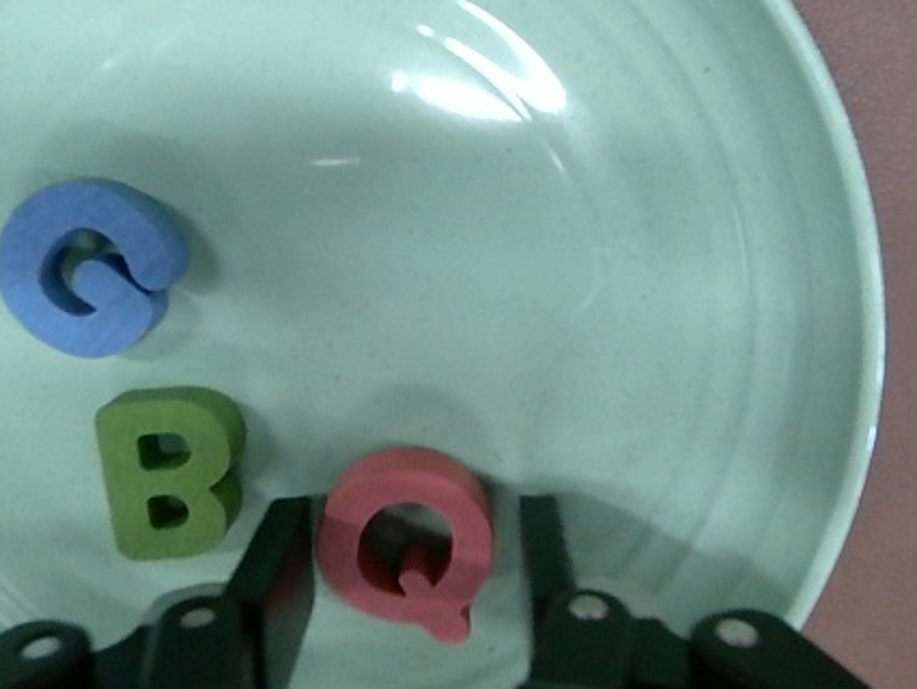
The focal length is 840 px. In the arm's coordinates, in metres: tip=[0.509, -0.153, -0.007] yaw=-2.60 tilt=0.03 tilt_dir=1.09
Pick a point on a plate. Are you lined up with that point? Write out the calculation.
Plate: at (485, 121)
Where the gripper would land: (413, 541)
Gap right in the image ≈ 0.015 m
Gap up in the image ≈ 0.082 m
Image right, in the arm's axes = (cos(yaw), sin(yaw)) = (cos(-2.60), sin(-2.60)) = (-0.857, -0.516)
Image up, in the arm's axes = (-sin(yaw), cos(yaw)) = (0.516, -0.857)
Move = gap right × image right + gap up × image up = 0.015 × (-0.857, -0.516) + 0.082 × (0.516, -0.857) = (0.029, -0.078) m
Target = tip + move = (0.509, -0.153) + (0.029, -0.078) = (0.538, -0.231) m
Length of the move = √(0.029² + (-0.078)²) = 0.083 m
Lined up (within 0.02 m)? 0.083 ≥ 0.02, so no
